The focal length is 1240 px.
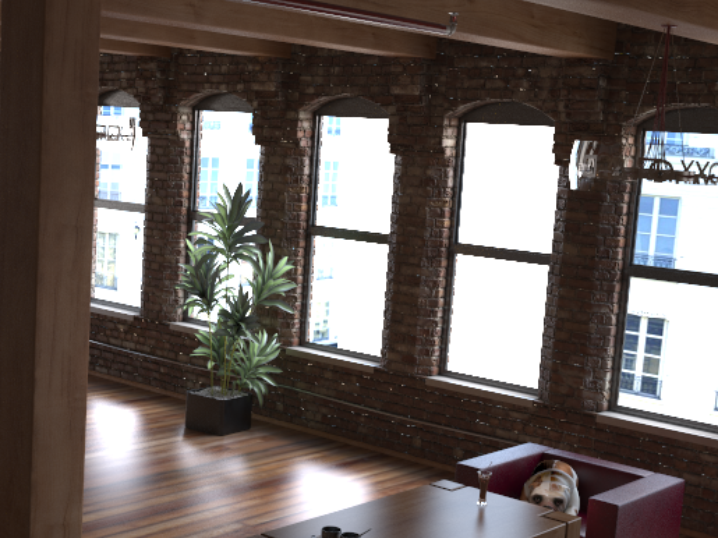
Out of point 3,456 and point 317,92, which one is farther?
point 317,92

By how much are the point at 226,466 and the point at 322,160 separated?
2801 mm

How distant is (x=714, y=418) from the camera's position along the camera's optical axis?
8418mm

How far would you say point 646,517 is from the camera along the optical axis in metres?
7.13

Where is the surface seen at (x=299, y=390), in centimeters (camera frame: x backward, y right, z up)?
(-1046, -51, -104)

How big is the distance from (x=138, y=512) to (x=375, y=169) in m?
3.61

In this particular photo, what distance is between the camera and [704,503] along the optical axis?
8300 mm

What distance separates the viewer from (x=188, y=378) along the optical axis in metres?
11.3

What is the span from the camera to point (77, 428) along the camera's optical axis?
17.1ft

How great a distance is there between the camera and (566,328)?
889 centimetres

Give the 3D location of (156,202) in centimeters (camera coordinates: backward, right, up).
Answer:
(-1151, -190, 62)

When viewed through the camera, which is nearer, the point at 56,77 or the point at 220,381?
the point at 56,77

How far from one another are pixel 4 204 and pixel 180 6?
105 inches

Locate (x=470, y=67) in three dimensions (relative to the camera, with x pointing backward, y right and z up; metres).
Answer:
(-9.27, 0.82, 1.49)

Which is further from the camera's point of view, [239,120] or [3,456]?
[239,120]

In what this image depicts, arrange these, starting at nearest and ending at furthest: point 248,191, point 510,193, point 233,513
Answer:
point 233,513
point 510,193
point 248,191

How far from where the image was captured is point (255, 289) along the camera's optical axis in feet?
33.1

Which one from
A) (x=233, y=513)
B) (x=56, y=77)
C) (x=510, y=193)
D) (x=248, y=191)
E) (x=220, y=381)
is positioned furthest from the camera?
(x=220, y=381)

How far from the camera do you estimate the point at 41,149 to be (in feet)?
16.1

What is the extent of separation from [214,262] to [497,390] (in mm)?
2682

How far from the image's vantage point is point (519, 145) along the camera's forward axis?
9303mm

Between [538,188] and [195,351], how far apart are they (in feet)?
10.8

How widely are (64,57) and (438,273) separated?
16.7ft
